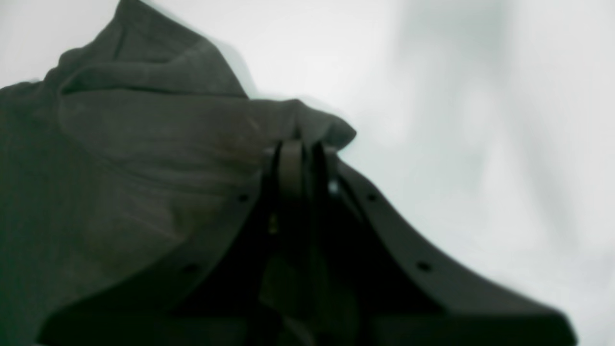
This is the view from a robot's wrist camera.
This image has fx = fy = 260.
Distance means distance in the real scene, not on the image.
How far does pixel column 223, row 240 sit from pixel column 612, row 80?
171 mm.

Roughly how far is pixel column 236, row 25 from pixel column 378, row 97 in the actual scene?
97 mm.

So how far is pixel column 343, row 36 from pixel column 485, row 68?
74 mm.

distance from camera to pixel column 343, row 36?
146 mm.

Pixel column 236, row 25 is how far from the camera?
160 mm.

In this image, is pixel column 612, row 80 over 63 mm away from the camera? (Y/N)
Y.

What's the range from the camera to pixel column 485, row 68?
128 mm.

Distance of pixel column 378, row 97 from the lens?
138 mm.

